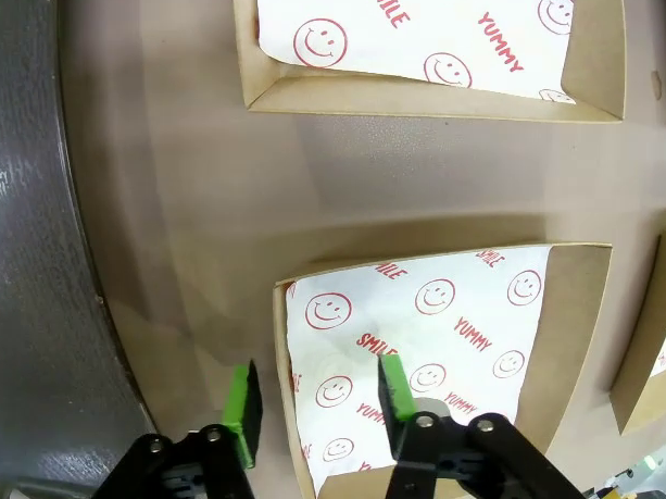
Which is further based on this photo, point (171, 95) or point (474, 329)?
point (474, 329)

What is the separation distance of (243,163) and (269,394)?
4.15 inches

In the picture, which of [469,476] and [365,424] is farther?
[365,424]

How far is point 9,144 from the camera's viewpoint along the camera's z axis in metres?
0.113

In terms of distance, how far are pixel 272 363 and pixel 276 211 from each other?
6.9 cm

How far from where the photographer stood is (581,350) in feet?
0.500

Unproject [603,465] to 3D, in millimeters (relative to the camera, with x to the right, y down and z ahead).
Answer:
(256, 202, 267)

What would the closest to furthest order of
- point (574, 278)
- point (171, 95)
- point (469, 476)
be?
point (469, 476) → point (171, 95) → point (574, 278)

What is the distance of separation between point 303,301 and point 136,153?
8.5cm

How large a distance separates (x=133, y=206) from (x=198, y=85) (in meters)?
0.051

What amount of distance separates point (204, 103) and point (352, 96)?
5.3cm

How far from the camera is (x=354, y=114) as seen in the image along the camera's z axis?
104 millimetres

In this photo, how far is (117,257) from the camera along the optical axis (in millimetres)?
141

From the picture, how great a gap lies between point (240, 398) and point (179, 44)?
12.1 cm

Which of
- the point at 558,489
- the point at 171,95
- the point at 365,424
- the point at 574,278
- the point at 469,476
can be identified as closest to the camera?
the point at 558,489

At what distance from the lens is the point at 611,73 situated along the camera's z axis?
110mm

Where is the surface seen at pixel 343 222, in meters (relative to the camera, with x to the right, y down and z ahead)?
(0.004, -0.010, 0.149)

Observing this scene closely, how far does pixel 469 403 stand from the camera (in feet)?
0.637

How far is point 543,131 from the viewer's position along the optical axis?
14.7 cm

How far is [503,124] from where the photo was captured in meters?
0.143

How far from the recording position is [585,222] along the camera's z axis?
0.543 ft

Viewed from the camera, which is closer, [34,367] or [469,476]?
[469,476]

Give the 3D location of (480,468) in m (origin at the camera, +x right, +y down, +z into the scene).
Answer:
(0.040, 0.058, 0.089)
